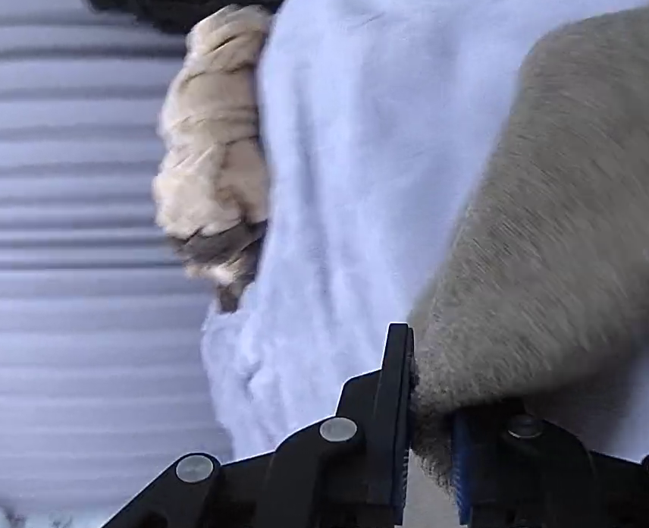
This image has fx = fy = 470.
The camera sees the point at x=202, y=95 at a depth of 606 mm.
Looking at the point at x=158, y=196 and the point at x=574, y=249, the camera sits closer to the point at x=574, y=249.
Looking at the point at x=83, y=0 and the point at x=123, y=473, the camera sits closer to the point at x=83, y=0.
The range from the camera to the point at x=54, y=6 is 1436 mm.
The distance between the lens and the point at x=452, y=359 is 91 mm.
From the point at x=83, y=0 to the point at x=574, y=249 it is 2008 mm.
